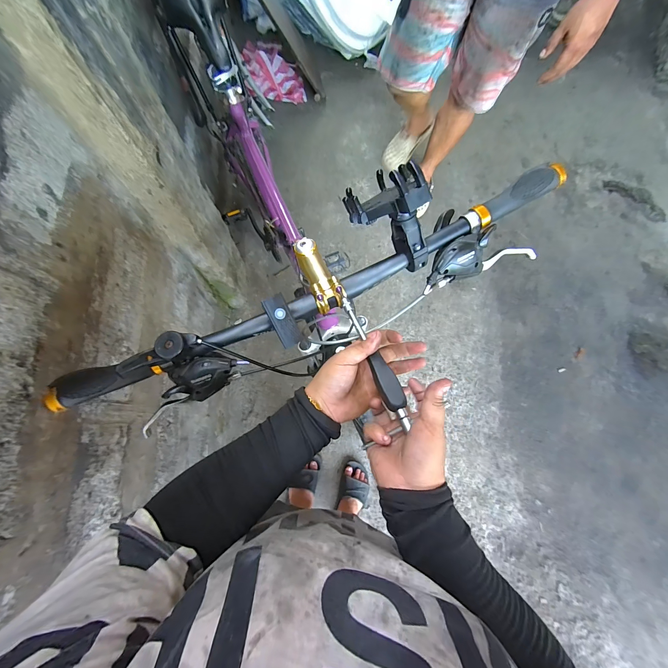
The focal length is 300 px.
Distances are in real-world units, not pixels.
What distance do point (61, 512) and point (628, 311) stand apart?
6.936 feet

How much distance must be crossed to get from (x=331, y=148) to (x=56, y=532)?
170.4 centimetres

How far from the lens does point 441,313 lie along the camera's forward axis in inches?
54.56

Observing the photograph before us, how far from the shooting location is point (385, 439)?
319 mm

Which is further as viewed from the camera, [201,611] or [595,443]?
[595,443]

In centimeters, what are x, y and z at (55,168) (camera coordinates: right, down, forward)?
(-44.2, -26.3, 47.2)

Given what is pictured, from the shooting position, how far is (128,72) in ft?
1.805

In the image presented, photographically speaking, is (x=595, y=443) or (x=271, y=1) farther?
(x=271, y=1)

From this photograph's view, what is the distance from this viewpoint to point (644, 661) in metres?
1.046

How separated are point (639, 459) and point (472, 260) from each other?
1.521 meters

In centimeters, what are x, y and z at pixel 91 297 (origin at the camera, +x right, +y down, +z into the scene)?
(-43.0, -6.4, 52.8)

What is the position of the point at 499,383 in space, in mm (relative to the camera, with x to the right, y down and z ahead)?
(724, 215, 1299)

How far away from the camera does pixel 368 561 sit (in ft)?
0.838

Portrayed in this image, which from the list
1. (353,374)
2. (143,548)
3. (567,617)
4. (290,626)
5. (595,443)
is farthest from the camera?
(595,443)

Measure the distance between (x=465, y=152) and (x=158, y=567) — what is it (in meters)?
1.916

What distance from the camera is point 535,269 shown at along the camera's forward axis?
147.3 cm

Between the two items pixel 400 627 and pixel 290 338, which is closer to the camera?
pixel 400 627

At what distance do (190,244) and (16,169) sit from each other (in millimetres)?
456

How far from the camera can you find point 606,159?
1639mm

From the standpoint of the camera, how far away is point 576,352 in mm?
1335

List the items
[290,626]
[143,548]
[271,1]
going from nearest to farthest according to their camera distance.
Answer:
[290,626] → [143,548] → [271,1]

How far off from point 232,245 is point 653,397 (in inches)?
75.89

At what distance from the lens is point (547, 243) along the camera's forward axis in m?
1.485
